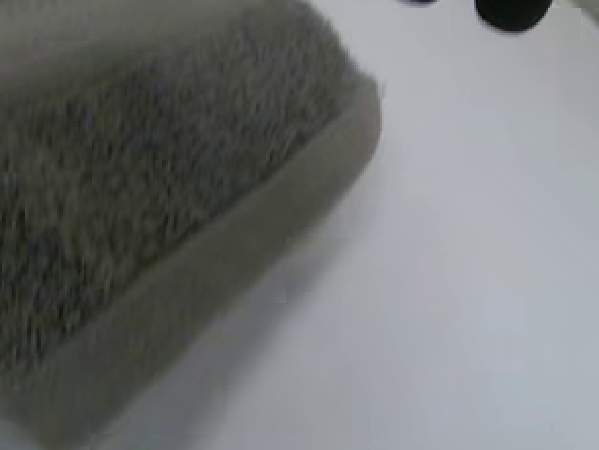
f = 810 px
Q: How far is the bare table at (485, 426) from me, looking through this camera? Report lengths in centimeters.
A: 25.1
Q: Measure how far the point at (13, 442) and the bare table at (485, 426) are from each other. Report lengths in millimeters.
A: 144
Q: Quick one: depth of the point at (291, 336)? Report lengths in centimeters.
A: 22.1
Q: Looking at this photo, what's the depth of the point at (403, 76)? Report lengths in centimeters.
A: 34.9
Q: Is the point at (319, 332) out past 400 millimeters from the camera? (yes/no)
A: no
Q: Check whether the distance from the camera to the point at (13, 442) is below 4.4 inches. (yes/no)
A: no
